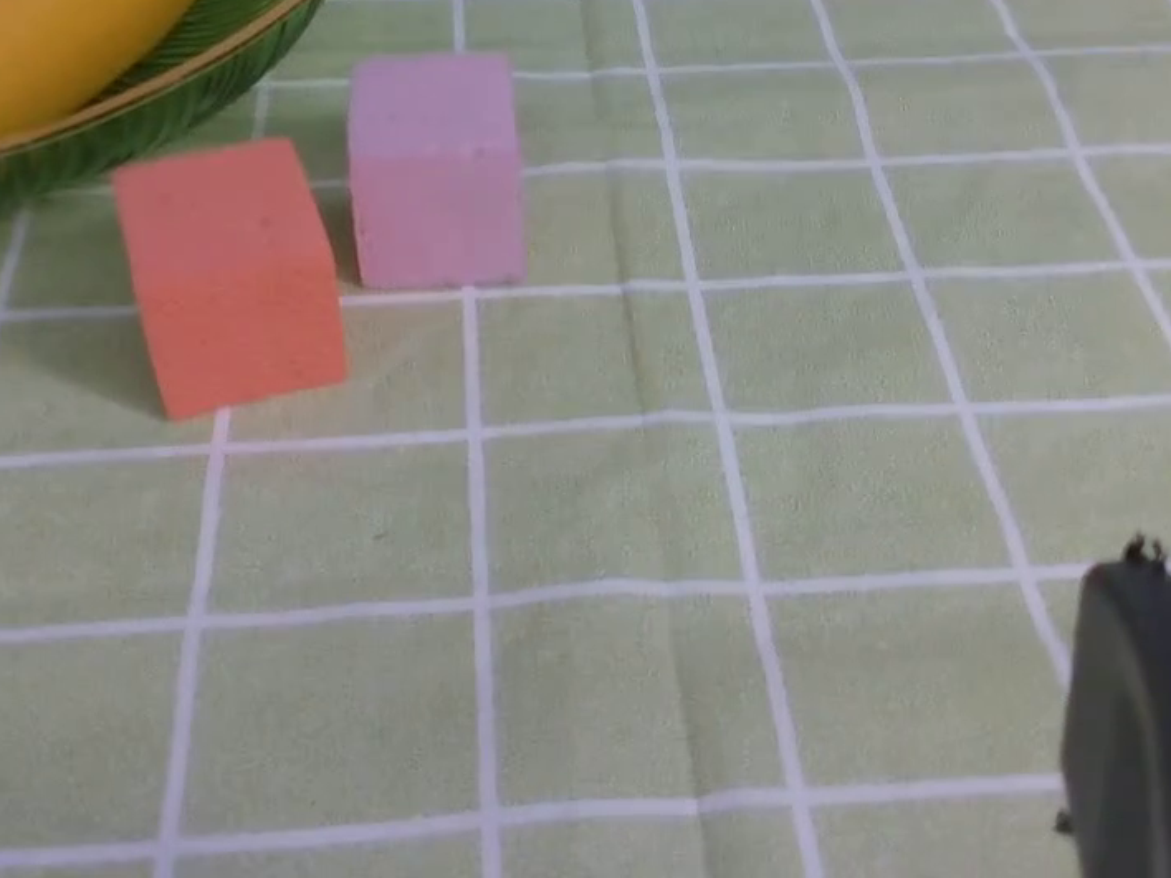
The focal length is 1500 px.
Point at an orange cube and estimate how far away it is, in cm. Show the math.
Pixel: (219, 210)
Edges: (206, 152), (262, 397)
Span in pixels = √((262 - 206)² + (397 - 152)²) = 251 px
True span ≈ 4.8 cm
Depth = focal length · true span / span in pixels = 1500 · 4.8 / 251 = 28.7 cm
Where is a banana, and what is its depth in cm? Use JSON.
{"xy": [65, 4], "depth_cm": 33.7}
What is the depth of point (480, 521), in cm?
27.0
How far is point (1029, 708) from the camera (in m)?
0.242
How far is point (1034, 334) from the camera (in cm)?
30.5
